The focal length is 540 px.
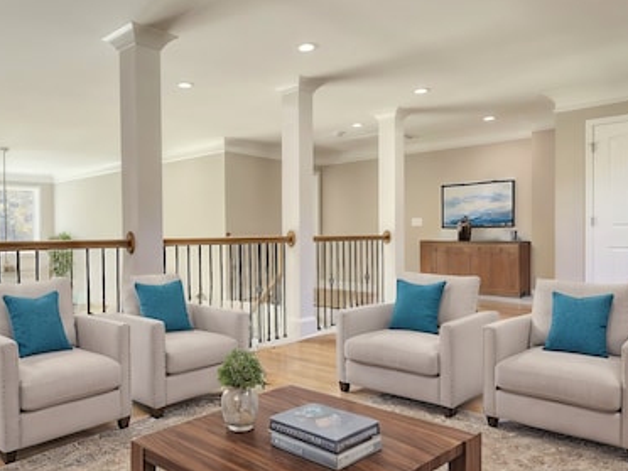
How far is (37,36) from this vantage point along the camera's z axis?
3.76m

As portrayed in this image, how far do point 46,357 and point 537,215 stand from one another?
22.8 feet

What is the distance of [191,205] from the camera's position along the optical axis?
883 cm

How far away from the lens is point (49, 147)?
852cm

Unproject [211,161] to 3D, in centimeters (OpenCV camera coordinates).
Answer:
(-164, -118, 848)

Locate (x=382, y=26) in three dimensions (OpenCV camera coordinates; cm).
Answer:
(47, -150, 398)

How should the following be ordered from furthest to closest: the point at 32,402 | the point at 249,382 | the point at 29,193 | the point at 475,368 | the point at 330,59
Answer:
the point at 29,193, the point at 330,59, the point at 475,368, the point at 32,402, the point at 249,382

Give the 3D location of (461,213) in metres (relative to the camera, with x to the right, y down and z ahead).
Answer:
(2.23, -0.34, 8.71)

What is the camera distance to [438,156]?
29.7 feet

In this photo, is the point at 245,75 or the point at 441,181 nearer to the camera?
the point at 245,75

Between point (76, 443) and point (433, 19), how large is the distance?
352cm

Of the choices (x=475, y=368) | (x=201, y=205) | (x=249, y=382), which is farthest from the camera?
(x=201, y=205)

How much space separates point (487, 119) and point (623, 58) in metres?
2.49

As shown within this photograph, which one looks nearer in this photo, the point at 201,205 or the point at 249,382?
the point at 249,382

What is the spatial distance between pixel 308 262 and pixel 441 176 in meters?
4.25

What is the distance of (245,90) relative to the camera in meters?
5.46

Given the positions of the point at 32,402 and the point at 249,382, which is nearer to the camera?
the point at 249,382

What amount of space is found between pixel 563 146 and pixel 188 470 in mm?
5868

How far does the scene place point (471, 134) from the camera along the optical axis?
8.48 m

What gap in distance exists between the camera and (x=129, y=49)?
12.4 feet

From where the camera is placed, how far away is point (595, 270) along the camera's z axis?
20.5ft

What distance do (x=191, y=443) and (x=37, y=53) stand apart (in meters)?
3.57

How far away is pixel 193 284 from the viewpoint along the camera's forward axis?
892 centimetres
